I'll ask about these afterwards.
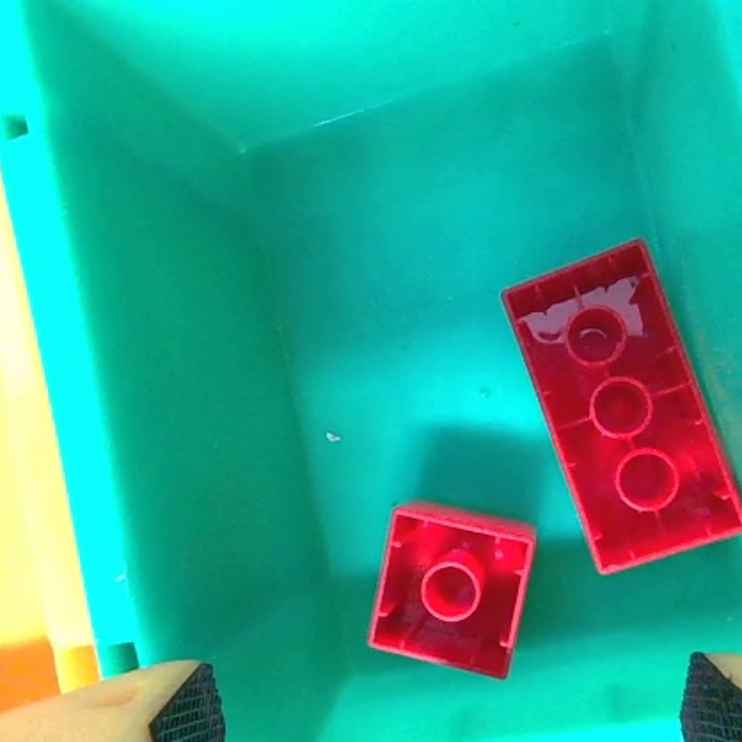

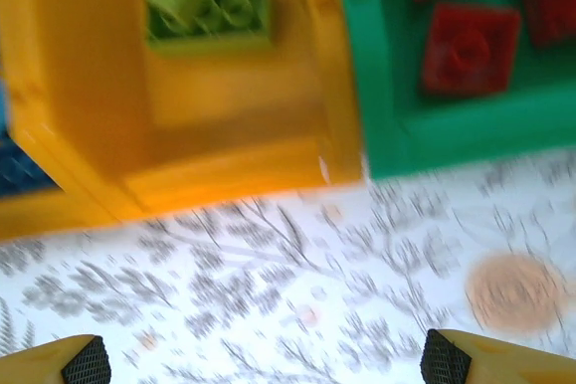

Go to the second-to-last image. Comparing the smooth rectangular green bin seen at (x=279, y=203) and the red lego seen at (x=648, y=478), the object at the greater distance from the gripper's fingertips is the smooth rectangular green bin.
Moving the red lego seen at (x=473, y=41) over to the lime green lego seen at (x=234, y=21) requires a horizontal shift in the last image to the left.
